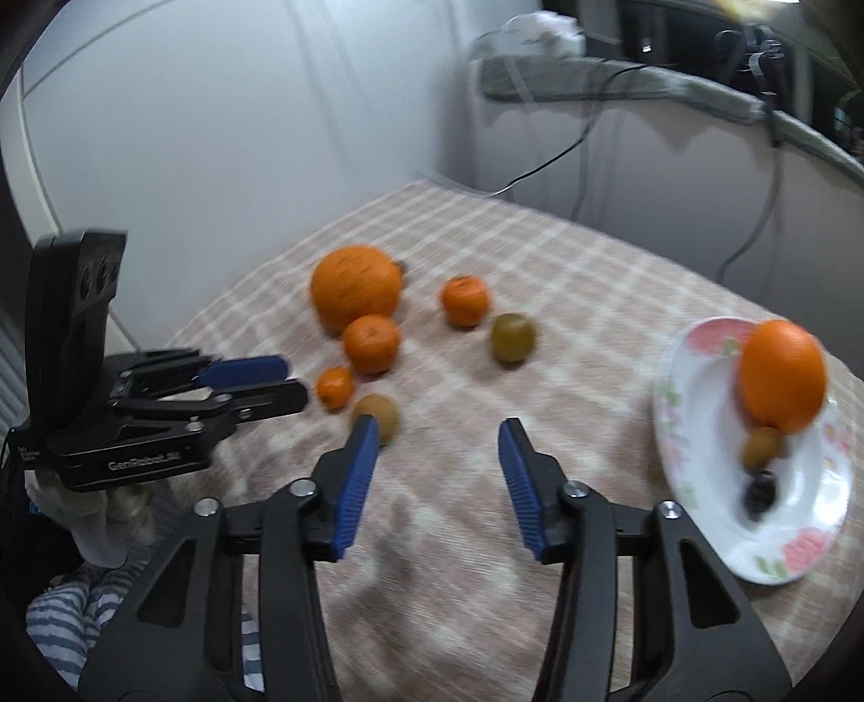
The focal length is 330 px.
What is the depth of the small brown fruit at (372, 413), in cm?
17.8
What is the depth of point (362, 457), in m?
0.099
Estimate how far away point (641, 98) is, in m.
0.274
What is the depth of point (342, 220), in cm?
41.4
